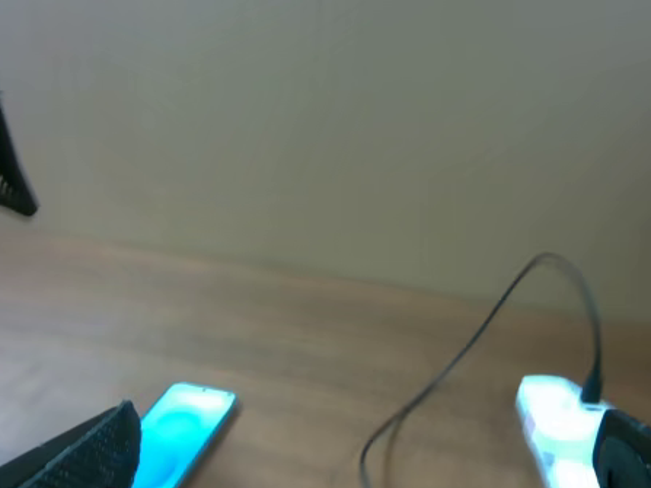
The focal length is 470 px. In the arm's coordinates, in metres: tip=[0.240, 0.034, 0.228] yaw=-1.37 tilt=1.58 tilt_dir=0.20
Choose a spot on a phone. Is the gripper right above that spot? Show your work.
Phone: at (190, 412)
Spot straight below the gripper: below the image
Gap right in the image ≈ -0.143 m
Gap up in the image ≈ 0.252 m
Image right, in the arm's axes = (cos(yaw), sin(yaw)) = (cos(-1.37), sin(-1.37)) = (0.199, -0.980)
Image up, in the arm's axes = (-sin(yaw), cos(yaw)) = (0.980, 0.199)
Move = gap right × image right + gap up × image up = -0.143 × (0.199, -0.980) + 0.252 × (0.980, 0.199) = (0.219, 0.190) m
New position = tip + move = (0.240, 0.034) + (0.219, 0.190) = (0.459, 0.224) m
Distance to move = √(0.219² + 0.190²) = 0.290 m
Lined up (within 0.02 m)? 0.290 ≥ 0.02, so no
